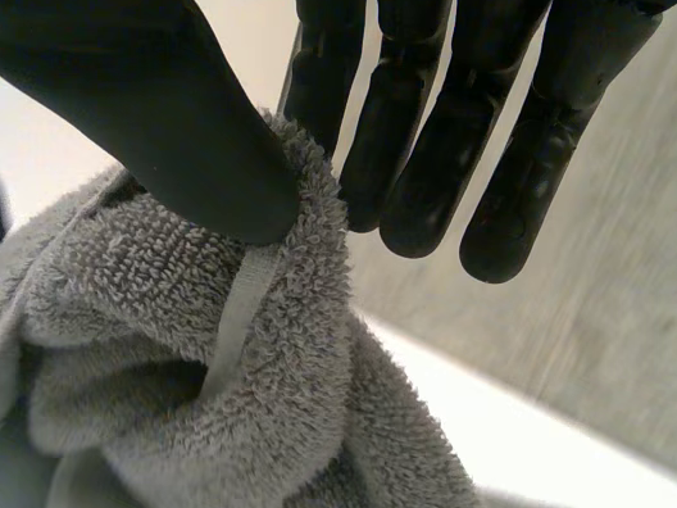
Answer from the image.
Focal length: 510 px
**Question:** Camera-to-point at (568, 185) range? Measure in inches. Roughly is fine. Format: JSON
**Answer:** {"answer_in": 24}

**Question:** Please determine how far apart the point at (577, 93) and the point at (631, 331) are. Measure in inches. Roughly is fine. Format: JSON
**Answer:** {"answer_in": 22}

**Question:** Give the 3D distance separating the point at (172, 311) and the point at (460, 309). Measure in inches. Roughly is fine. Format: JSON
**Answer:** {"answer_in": 25}

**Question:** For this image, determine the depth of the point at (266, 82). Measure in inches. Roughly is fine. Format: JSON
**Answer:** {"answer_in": 34}

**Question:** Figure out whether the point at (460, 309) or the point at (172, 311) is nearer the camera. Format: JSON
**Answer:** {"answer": "point at (172, 311)"}

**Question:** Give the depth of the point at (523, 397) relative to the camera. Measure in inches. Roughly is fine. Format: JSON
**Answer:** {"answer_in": 25}

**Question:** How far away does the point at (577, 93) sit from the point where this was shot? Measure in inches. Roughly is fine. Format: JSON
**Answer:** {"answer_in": 4}

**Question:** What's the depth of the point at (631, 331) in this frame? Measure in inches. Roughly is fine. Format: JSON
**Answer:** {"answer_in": 22}

